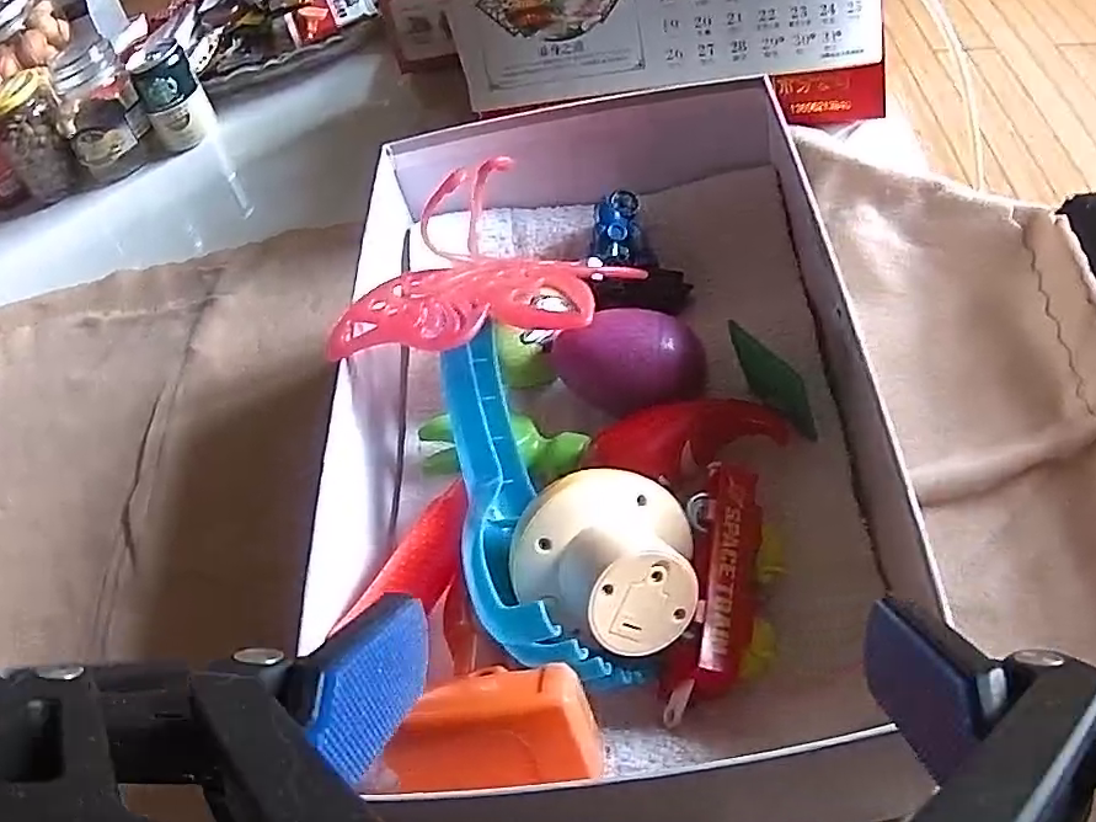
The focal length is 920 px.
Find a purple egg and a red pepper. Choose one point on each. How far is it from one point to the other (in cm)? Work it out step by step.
Purple egg: pixel (629, 363), depth ≈ 37.2 cm
Red pepper: pixel (656, 441), depth ≈ 35.1 cm
Gap across the image ≈ 3.2 cm
Depth gap = 37.2 - 35.1 = 2.1 cm
Total distance = √(gap across the image² + depth gap²) = √(3.2² + 2.1²) = 3.8 cm
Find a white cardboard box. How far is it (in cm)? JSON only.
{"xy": [684, 135], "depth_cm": 44.6}
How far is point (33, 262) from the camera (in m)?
0.654
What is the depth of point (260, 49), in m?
0.739
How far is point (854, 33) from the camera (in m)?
0.486
